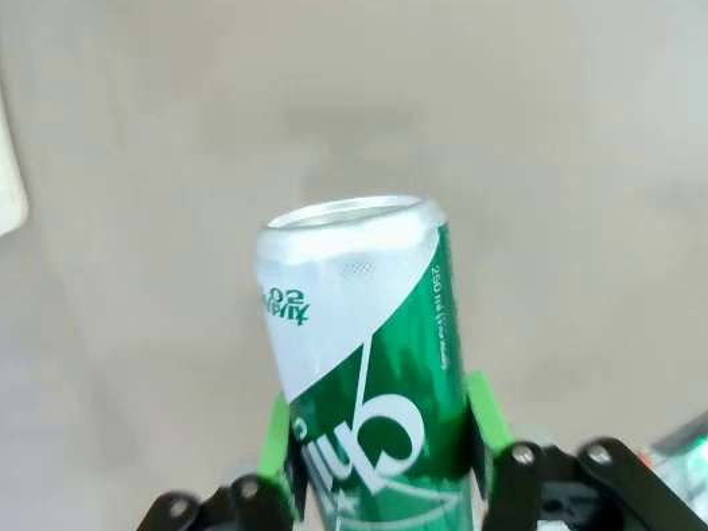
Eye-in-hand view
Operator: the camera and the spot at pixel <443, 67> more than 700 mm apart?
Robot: No
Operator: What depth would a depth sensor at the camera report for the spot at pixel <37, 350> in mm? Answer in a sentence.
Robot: Relative to the camera, the spot at pixel <37, 350> sits at a depth of 299 mm.
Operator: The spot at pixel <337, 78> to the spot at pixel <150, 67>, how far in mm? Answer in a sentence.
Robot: The 3D distance between the spot at pixel <337, 78> and the spot at pixel <150, 67> comes to 119 mm.
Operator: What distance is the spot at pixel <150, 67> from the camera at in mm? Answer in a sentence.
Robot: The camera is separated from the spot at pixel <150, 67> by 270 mm.
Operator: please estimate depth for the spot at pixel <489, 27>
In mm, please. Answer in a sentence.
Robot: In camera coordinates, the spot at pixel <489, 27> has a depth of 289 mm.
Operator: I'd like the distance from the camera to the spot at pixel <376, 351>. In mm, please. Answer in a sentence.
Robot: Looking through the camera, the spot at pixel <376, 351> is about 107 mm away.
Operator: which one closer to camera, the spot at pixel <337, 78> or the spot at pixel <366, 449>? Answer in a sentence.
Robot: Comparing the spot at pixel <337, 78> and the spot at pixel <366, 449>, the smaller distance from the camera belongs to the spot at pixel <366, 449>.
